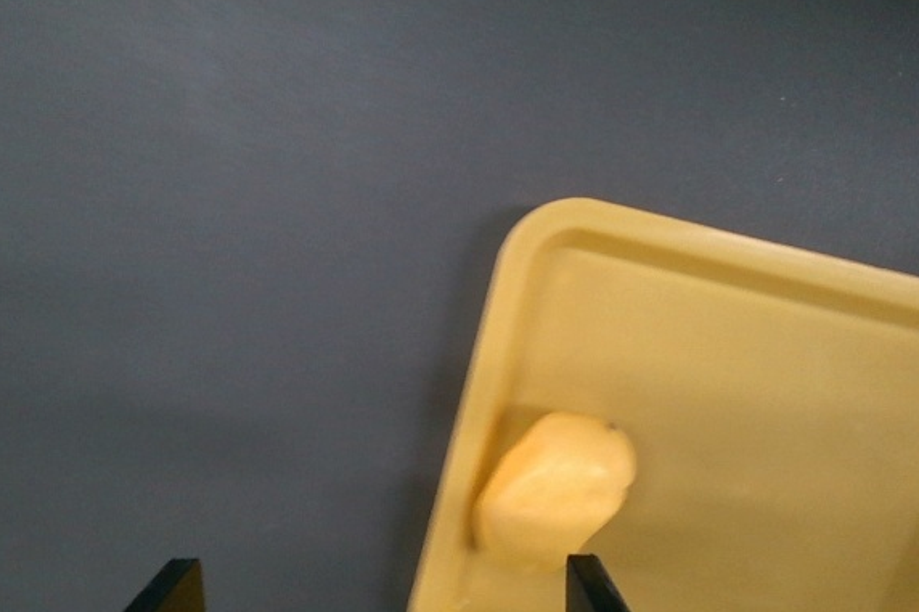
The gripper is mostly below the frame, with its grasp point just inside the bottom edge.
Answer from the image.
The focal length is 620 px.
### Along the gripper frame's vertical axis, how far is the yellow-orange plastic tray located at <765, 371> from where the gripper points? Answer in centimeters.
up by 4 cm

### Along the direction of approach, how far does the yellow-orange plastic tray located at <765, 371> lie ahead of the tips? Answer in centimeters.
17 cm

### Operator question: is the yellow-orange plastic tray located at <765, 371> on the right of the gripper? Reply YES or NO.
YES

